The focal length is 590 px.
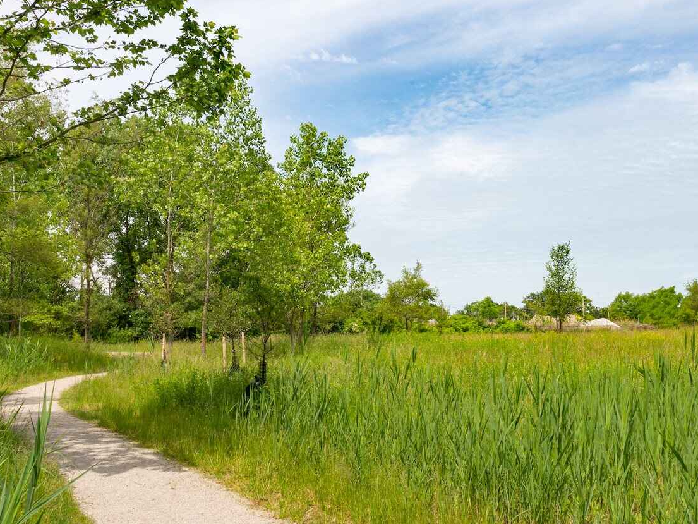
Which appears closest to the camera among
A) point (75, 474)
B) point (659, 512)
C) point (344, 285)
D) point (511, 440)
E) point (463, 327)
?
point (659, 512)

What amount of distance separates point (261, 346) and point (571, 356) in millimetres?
6126

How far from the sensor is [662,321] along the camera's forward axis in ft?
163

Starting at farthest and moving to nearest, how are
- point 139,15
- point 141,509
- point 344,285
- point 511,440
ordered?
1. point 344,285
2. point 139,15
3. point 141,509
4. point 511,440

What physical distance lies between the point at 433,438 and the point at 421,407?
18.0 inches

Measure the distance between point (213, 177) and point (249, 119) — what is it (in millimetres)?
4999

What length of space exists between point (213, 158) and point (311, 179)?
9.44m

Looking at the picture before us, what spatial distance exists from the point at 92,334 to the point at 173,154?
23.4m

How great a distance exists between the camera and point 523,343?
16117 millimetres

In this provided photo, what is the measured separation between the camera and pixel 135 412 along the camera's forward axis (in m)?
9.92

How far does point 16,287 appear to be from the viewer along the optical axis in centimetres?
2894

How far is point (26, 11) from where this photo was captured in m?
7.52

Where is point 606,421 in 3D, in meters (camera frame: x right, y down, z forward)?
(1.89, 1.18, 4.24)

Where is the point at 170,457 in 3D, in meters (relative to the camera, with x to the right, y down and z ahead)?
(-2.34, 2.58, 7.65)

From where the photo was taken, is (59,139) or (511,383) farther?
(59,139)

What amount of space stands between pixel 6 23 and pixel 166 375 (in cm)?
723

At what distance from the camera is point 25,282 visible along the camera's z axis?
97.8 feet

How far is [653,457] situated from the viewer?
3.78 meters

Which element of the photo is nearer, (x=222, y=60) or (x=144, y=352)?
(x=222, y=60)

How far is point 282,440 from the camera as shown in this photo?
6.63 m

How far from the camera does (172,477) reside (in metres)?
6.63

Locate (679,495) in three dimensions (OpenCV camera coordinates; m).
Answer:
(1.93, 1.36, 3.31)

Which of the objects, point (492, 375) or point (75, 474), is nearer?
point (492, 375)
